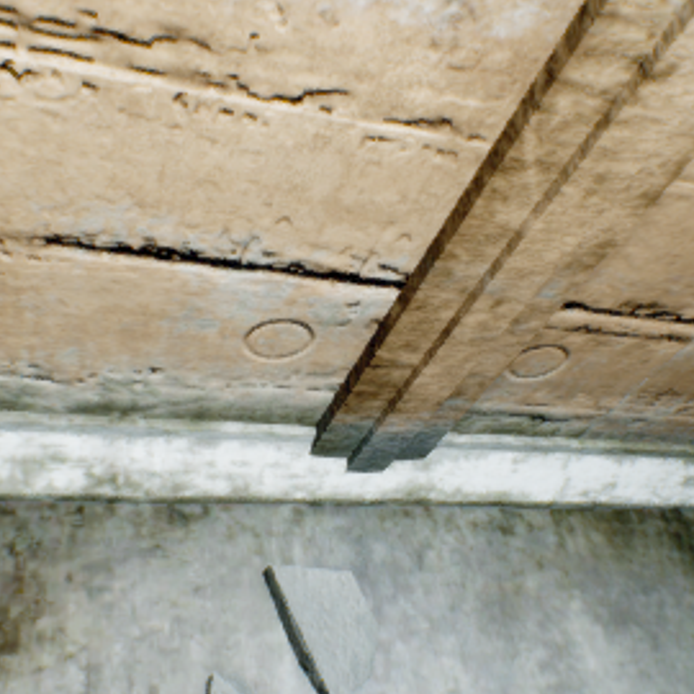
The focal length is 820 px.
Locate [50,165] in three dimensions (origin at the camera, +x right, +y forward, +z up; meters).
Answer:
(-0.36, 1.00, 0.22)

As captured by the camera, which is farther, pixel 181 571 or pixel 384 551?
pixel 384 551

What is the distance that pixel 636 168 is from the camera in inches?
41.9

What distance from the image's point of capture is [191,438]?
158 cm

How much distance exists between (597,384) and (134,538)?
3.17 ft

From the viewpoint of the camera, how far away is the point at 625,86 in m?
0.97

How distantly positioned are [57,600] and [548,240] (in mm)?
1046

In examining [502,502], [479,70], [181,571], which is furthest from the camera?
[502,502]

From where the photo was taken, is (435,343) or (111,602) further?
(111,602)

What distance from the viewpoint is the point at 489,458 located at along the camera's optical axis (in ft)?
5.98

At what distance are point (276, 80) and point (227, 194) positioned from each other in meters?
0.19

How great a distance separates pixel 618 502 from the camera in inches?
78.3

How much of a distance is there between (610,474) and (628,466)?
0.16 ft

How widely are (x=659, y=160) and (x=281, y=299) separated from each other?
579 millimetres

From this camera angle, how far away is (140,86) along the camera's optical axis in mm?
927

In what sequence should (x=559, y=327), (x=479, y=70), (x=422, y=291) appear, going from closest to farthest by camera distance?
(x=479, y=70), (x=422, y=291), (x=559, y=327)

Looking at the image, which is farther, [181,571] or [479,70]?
[181,571]

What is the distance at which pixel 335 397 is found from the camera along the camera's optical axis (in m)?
1.56

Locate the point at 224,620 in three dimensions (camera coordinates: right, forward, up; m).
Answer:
(-0.23, 1.54, -0.52)

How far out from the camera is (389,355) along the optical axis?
140cm

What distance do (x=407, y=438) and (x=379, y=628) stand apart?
38 centimetres

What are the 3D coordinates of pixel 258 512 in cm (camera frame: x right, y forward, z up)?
(-18, 169, -34)

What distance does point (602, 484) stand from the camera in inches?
76.9
